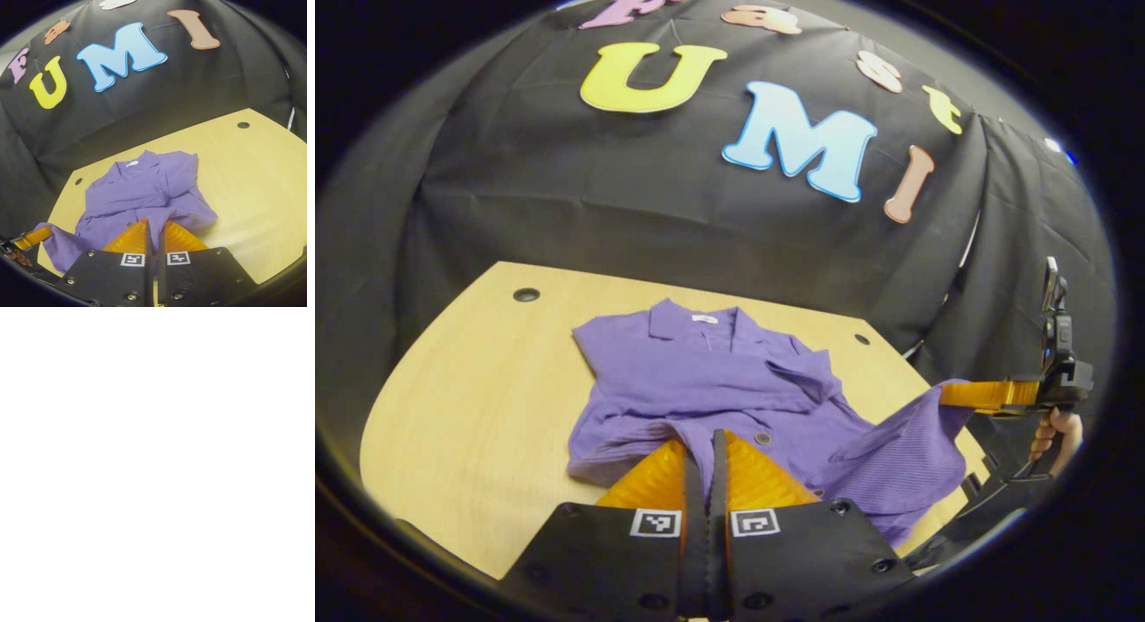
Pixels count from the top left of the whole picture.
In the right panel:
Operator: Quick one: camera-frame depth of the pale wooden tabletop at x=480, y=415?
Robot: 22 cm
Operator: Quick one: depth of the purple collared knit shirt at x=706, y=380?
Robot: 39 cm
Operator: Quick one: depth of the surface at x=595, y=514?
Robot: 6 cm
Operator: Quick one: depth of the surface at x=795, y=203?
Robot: 68 cm
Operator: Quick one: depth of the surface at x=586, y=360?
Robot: 39 cm
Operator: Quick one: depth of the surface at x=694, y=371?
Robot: 40 cm
